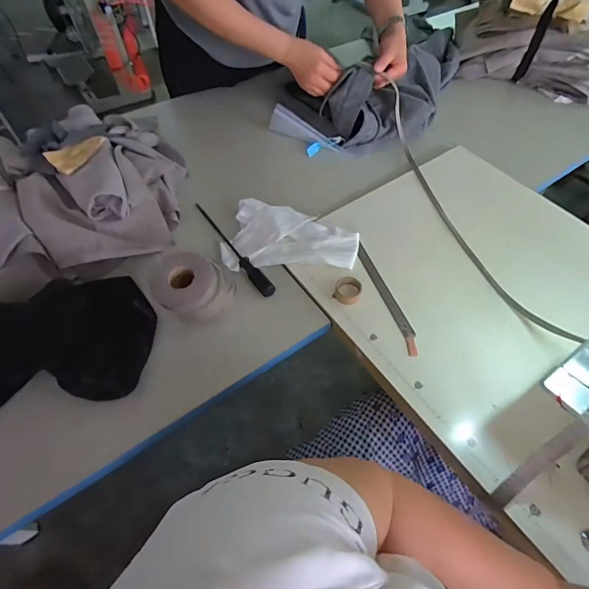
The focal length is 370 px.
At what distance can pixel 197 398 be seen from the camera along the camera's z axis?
587mm

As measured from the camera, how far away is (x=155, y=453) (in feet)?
3.436

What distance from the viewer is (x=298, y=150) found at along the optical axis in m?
0.895

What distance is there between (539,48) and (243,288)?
0.980 metres

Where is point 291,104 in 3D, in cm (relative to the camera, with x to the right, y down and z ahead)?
(-0.4, -46.9, 91.6)

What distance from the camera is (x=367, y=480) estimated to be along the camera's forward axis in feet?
1.098

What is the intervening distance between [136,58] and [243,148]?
6.809 feet

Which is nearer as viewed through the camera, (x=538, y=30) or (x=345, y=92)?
(x=345, y=92)

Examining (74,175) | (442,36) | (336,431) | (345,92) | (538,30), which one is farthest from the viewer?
(442,36)

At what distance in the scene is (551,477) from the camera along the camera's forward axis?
1.497 feet

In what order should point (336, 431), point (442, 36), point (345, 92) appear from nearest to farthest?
point (336, 431)
point (345, 92)
point (442, 36)

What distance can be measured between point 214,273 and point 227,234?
6.45 inches

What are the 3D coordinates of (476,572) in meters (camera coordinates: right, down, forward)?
(0.172, 0.262, 0.334)

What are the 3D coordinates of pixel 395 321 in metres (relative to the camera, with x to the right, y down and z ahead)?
(0.167, 0.045, 0.593)

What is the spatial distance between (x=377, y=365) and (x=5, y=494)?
0.600 metres

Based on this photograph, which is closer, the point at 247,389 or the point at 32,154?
the point at 32,154

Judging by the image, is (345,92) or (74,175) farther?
(345,92)

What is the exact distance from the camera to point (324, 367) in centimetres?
127.3

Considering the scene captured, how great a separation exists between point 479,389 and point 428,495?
8.60 inches

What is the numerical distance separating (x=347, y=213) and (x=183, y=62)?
63.4 centimetres

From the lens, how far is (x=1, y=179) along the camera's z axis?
72.0 cm

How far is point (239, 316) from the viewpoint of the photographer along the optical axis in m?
0.630

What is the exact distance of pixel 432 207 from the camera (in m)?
0.717
